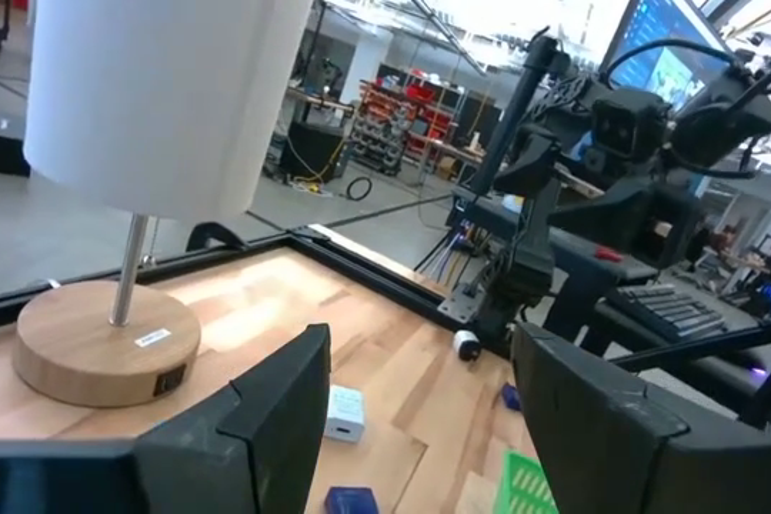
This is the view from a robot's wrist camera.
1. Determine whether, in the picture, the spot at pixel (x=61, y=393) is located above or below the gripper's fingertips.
below
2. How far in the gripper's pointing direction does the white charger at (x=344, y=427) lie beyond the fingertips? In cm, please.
23.9 centimeters
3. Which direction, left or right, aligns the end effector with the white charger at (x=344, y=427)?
left
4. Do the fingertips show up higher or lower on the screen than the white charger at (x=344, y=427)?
higher
